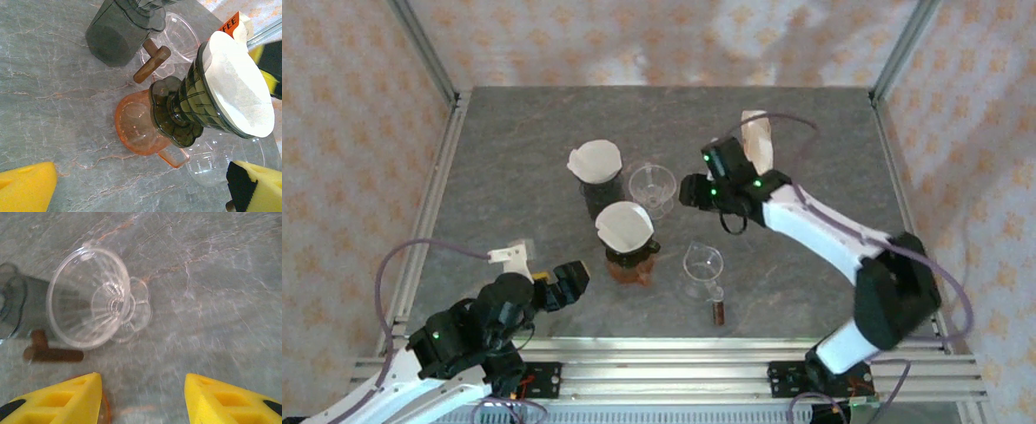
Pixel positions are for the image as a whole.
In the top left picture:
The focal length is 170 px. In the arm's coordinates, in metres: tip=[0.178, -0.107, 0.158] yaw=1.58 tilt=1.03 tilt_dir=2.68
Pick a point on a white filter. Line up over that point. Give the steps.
White filter: pixel (240, 88)
Going straight down, the gripper lands at: (65, 178)
Offset right in the image ≈ 0.084 m
Offset up in the image ≈ 0.066 m
Image right, in the arm's axes = (cos(yaw), sin(yaw)) = (cos(1.58), sin(1.58)) = (-0.009, 1.000)
Image up, in the arm's axes = (-sin(yaw), cos(yaw)) = (-1.000, -0.009)
Move = offset right × image right + offset up × image up = 0.084 × (-0.009, 1.000) + 0.066 × (-1.000, -0.009) = (-0.067, 0.083) m
Target = tip + move = (0.178, -0.107) + (-0.067, 0.083) = (0.111, -0.024) m
Distance to move = √((-0.067)² + 0.083²) = 0.107 m
Lined up before the move (within 0.02 m)? 0.107 ≥ 0.02, so no
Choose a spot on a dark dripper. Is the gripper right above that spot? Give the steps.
Dark dripper: pixel (193, 110)
Going straight down, the gripper lands at: (65, 178)
Offset right in the image ≈ 0.076 m
Offset up in the image ≈ 0.059 m
Image right, in the arm's axes = (cos(yaw), sin(yaw)) = (cos(1.58), sin(1.58)) = (-0.009, 1.000)
Image up, in the arm's axes = (-sin(yaw), cos(yaw)) = (-1.000, -0.009)
Move = offset right × image right + offset up × image up = 0.076 × (-0.009, 1.000) + 0.059 × (-1.000, -0.009) = (-0.060, 0.075) m
Target = tip + move = (0.178, -0.107) + (-0.060, 0.075) = (0.118, -0.032) m
Distance to move = √((-0.060)² + 0.075²) = 0.096 m
Lined up (within 0.02 m)? 0.096 ≥ 0.02, so no
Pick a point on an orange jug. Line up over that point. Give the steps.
Orange jug: pixel (135, 128)
Going straight down, the gripper lands at: (65, 178)
Offset right in the image ≈ 0.093 m
Offset up in the image ≈ 0.076 m
Image right, in the arm's axes = (cos(yaw), sin(yaw)) = (cos(1.58), sin(1.58)) = (-0.009, 1.000)
Image up, in the arm's axes = (-sin(yaw), cos(yaw)) = (-1.000, -0.009)
Move = offset right × image right + offset up × image up = 0.093 × (-0.009, 1.000) + 0.076 × (-1.000, -0.009) = (-0.077, 0.092) m
Target = tip + move = (0.178, -0.107) + (-0.077, 0.092) = (0.101, -0.015) m
Distance to move = √((-0.077)² + 0.092²) = 0.120 m
Lined up before the move (within 0.02 m)? 0.120 ≥ 0.02, so no
